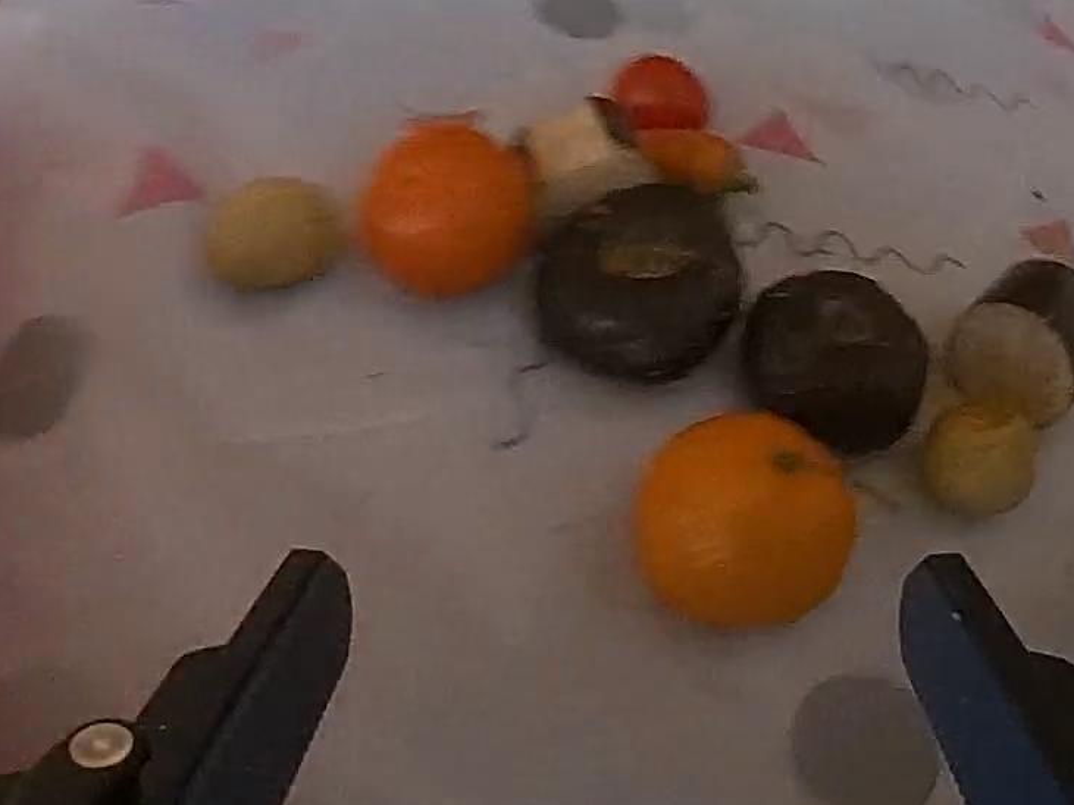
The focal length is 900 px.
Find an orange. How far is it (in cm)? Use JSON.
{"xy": [748, 516], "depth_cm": 15.1}
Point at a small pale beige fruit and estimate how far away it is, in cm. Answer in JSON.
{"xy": [275, 231], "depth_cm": 19.4}
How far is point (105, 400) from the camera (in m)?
0.172
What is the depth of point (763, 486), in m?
0.152
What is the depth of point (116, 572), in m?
0.148
